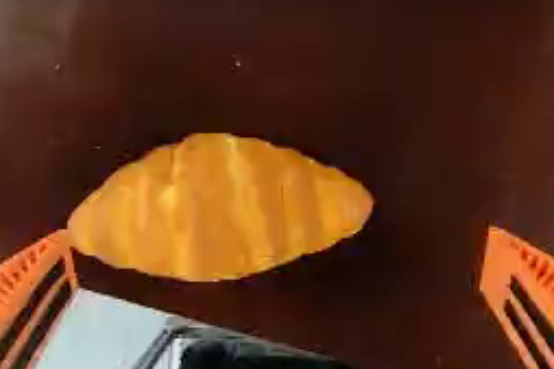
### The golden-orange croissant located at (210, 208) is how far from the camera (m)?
0.225 m or so.

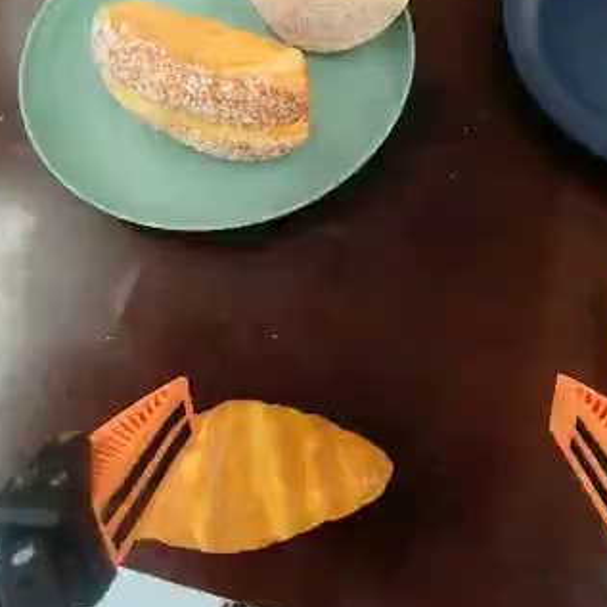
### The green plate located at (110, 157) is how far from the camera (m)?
0.283 m or so.

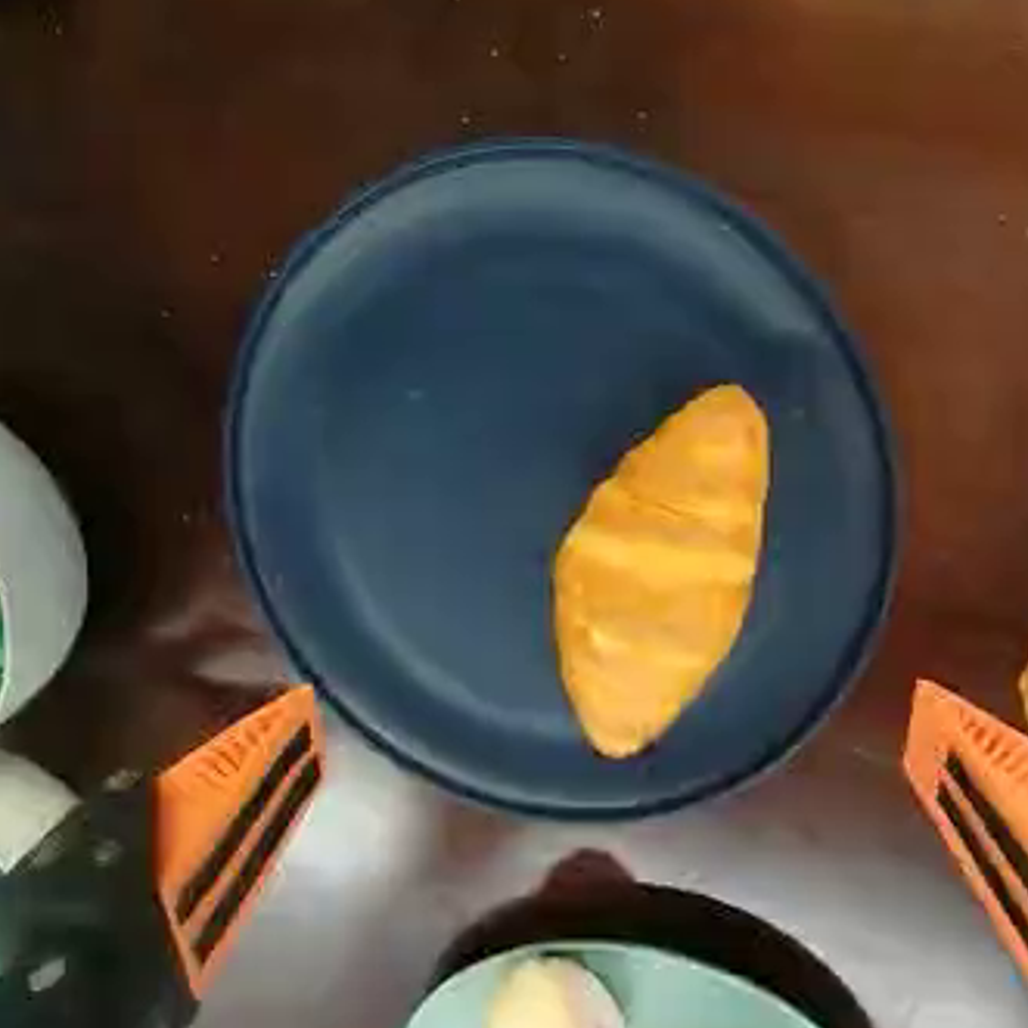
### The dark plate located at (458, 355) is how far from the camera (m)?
0.275 m or so.

